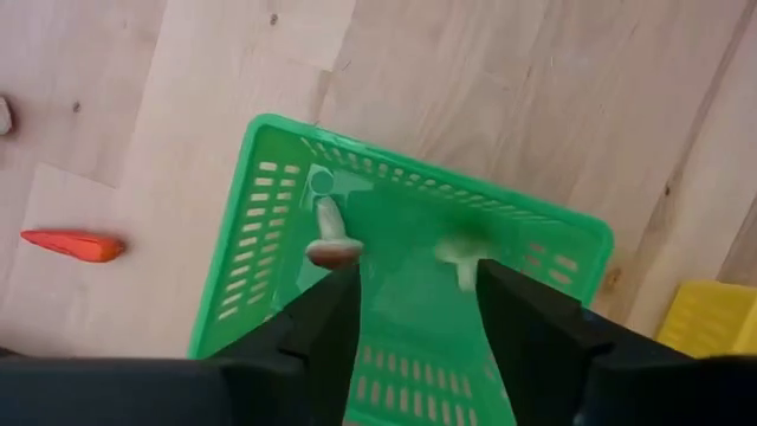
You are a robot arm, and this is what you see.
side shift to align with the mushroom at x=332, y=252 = left: 3.3 cm
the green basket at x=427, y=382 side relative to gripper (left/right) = right
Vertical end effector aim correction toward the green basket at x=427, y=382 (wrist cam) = down
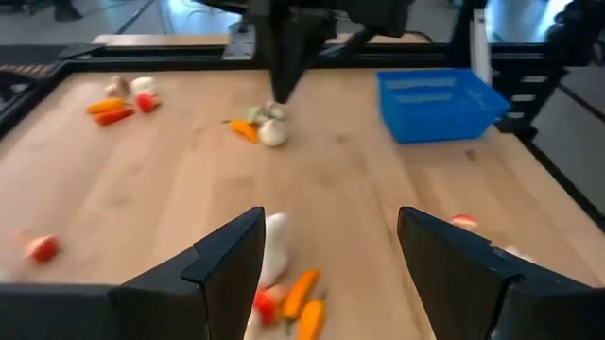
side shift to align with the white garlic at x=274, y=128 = left: 5.1 cm
